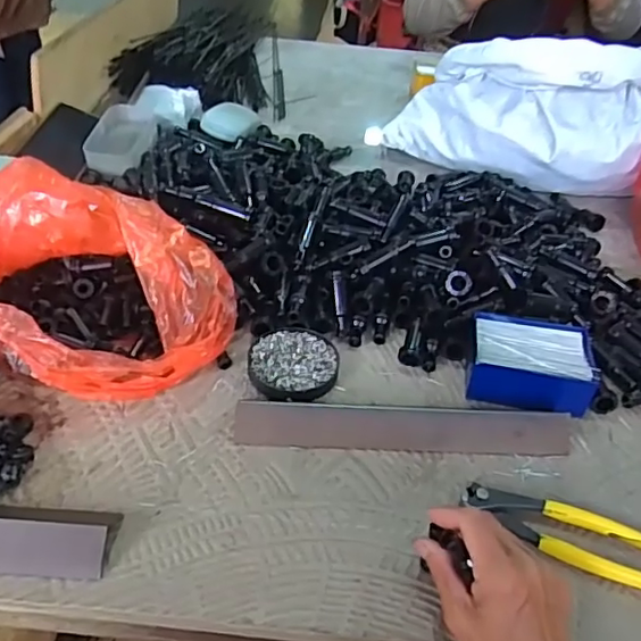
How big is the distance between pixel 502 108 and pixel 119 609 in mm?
756

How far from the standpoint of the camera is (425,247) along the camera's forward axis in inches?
26.83

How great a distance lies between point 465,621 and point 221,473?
21.4 centimetres

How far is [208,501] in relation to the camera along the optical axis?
1.615 feet

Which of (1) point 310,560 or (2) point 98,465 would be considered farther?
(2) point 98,465

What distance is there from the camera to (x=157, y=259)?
1.966ft

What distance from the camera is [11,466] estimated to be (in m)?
0.489

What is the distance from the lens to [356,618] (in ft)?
1.407

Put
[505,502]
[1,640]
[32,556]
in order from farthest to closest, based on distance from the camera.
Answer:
[1,640] → [505,502] → [32,556]

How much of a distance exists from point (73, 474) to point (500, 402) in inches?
14.74

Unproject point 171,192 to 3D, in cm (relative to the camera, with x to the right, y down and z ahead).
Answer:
(-16.9, -14.5, 71.6)

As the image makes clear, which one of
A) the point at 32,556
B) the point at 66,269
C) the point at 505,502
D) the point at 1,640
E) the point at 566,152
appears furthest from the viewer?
the point at 566,152

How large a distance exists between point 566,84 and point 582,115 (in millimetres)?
49

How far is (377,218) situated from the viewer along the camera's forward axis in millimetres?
727

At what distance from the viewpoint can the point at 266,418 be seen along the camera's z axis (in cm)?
54.3

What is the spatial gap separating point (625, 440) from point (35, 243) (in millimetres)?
566

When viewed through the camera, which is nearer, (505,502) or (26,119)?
(505,502)

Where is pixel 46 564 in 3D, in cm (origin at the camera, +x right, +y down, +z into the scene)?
(-18.5, 16.4, 44.0)

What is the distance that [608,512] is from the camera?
1.705ft

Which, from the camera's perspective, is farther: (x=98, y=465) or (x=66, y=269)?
(x=66, y=269)

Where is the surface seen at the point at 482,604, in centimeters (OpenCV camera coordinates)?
(9.8, 17.1, 39.2)

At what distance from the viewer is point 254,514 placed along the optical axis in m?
0.487

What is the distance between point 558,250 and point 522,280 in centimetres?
11.5
